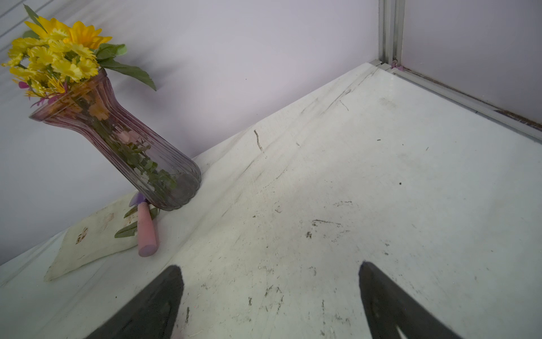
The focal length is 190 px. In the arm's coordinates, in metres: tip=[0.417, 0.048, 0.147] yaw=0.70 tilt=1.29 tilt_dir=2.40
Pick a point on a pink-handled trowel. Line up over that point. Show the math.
Pink-handled trowel: at (147, 245)
Going straight down, the gripper lands at: (322, 318)
Offset right in the image ≈ -0.248 m
Offset up in the image ≈ 0.099 m
Image right, in the arm's axes = (cos(yaw), sin(yaw)) = (cos(0.70), sin(0.70)) = (0.765, 0.644)
Image up, in the arm's axes = (-sin(yaw), cos(yaw)) = (-0.644, 0.765)
Move = offset right × image right + offset up × image up = -0.248 × (0.765, 0.644) + 0.099 × (-0.644, 0.765) = (-0.253, -0.084) m
New position = tip + move = (0.417, 0.048) + (-0.253, -0.084) = (0.164, -0.036) m
Distance to move = √((-0.253)² + (-0.084)²) = 0.267 m
Already lined up (within 0.02 m)? 0.267 ≥ 0.02, so no
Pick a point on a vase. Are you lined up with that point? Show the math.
Vase: at (159, 170)
Going straight down, the gripper lands at: (322, 318)
Offset right in the image ≈ -0.209 m
Offset up in the image ≈ 0.184 m
Image right, in the arm's axes = (cos(yaw), sin(yaw)) = (cos(0.70), sin(0.70)) = (0.765, 0.644)
Image up, in the arm's axes = (-sin(yaw), cos(yaw)) = (-0.644, 0.765)
Move = offset right × image right + offset up × image up = -0.209 × (0.765, 0.644) + 0.184 × (-0.644, 0.765) = (-0.278, 0.006) m
New position = tip + move = (0.417, 0.048) + (-0.278, 0.006) = (0.139, 0.054) m
Distance to move = √((-0.278)² + 0.006²) = 0.278 m
Lined up (within 0.02 m)? 0.278 ≥ 0.02, so no
